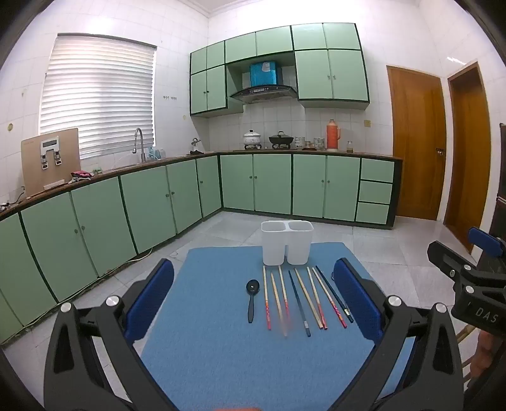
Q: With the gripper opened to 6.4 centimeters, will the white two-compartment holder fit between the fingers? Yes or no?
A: no
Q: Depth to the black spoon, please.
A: 47.0 centimeters
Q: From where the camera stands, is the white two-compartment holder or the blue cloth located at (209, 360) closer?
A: the blue cloth
